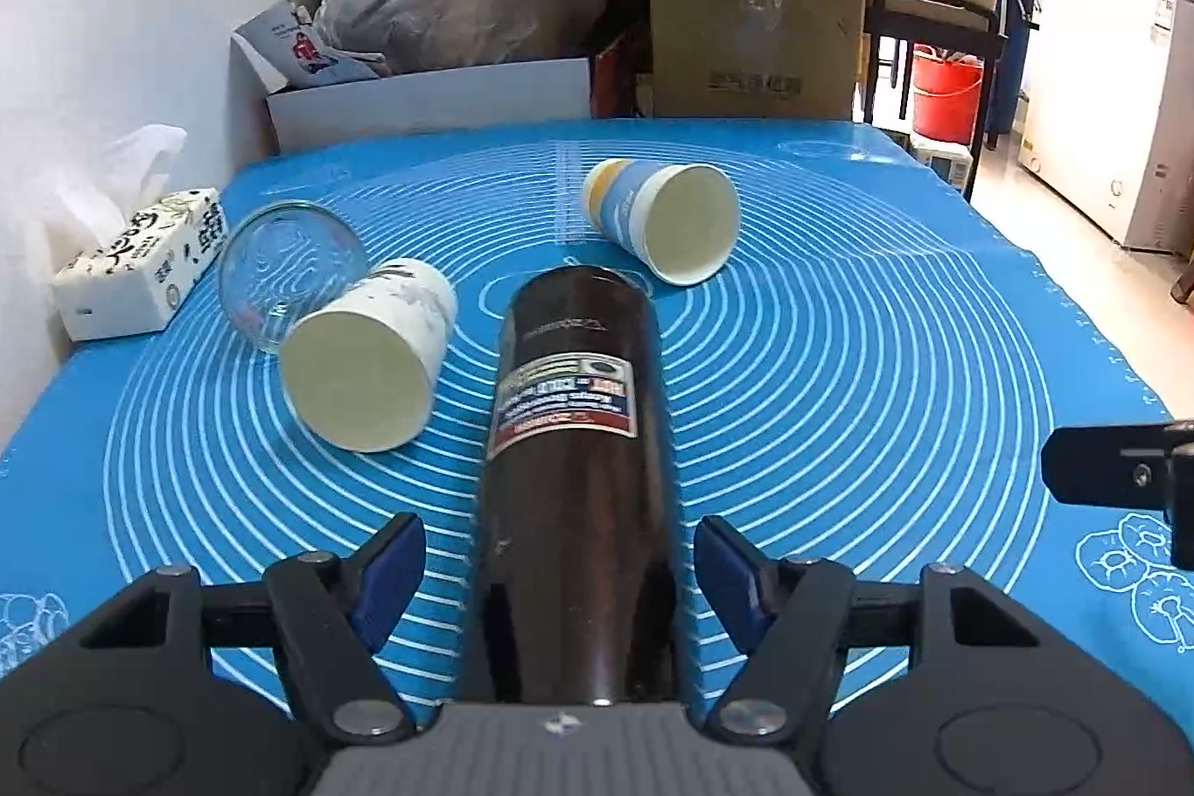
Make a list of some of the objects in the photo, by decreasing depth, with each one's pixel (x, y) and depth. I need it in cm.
- red bucket: [947, 92], 184.2 cm
- cardboard box: [600, 85], 63.8 cm
- clear glass cup: [287, 261], 36.4 cm
- tissue box: [134, 283], 34.5 cm
- white paper cup: [682, 221], 34.5 cm
- white paper cup: [361, 370], 25.3 cm
- dark glass bottle: [577, 537], 15.3 cm

